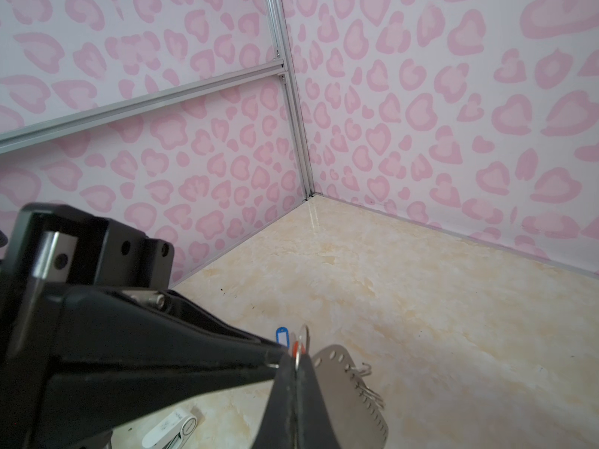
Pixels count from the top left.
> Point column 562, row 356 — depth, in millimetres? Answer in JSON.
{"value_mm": 346}
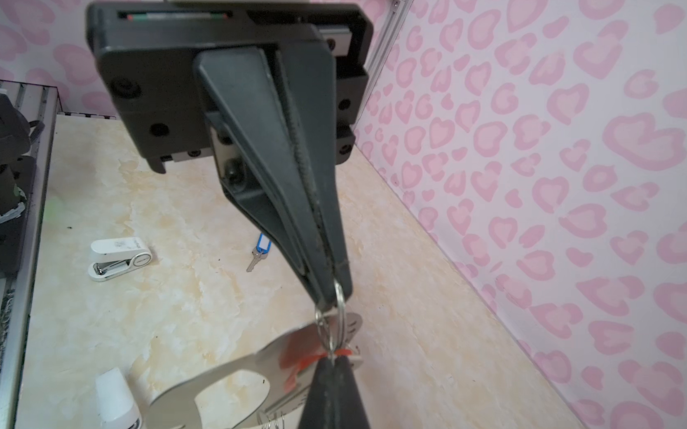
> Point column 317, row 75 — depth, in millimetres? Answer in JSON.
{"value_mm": 93}
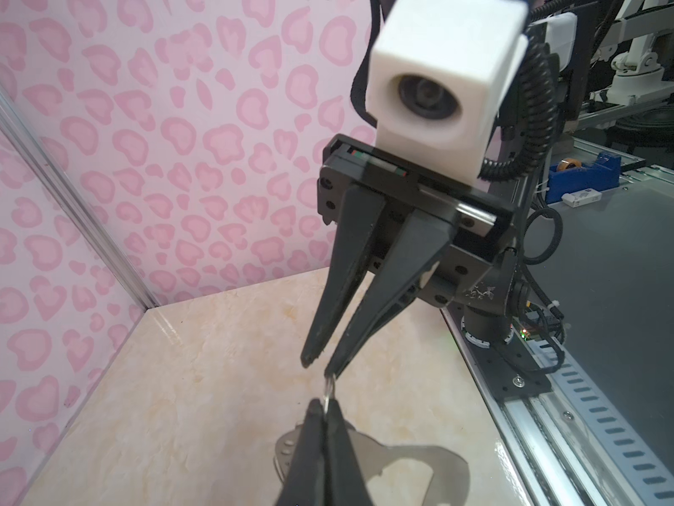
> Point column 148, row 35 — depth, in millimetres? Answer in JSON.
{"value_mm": 499}
